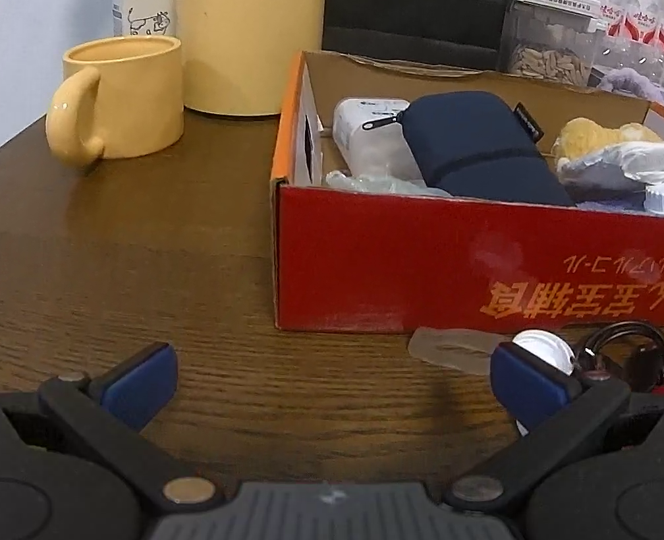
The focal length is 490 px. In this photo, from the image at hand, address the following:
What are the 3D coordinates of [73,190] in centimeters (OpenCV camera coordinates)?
(-17.3, -5.0, 29.5)

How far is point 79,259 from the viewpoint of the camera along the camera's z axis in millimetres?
239

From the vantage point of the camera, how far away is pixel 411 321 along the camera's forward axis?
206 millimetres

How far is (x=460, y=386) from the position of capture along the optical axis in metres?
0.192

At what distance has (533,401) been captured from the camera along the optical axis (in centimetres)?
11.2

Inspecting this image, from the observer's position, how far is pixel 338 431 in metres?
0.172

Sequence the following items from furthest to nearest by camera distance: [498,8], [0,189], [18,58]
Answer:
[18,58] > [498,8] > [0,189]

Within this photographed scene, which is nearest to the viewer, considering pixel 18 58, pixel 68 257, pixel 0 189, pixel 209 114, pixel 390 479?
pixel 390 479

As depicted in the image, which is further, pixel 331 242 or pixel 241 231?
pixel 241 231

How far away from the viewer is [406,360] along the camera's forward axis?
202 millimetres

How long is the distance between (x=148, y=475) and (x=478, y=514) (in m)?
0.047

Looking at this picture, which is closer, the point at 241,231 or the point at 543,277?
the point at 543,277

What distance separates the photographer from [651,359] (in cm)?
19.0

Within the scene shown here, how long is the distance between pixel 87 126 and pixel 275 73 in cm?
16.8

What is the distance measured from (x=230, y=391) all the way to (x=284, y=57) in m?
0.310

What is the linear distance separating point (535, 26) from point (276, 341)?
0.465 m

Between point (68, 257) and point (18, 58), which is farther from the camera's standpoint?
point (18, 58)

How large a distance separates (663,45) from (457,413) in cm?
64.5

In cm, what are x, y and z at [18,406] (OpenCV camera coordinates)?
(-6.3, 2.9, 8.3)

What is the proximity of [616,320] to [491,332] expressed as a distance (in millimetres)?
68

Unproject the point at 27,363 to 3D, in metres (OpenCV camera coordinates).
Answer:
(-0.129, 0.043, 0.179)

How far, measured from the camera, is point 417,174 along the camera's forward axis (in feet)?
0.954

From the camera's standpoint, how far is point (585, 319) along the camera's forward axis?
0.692 ft
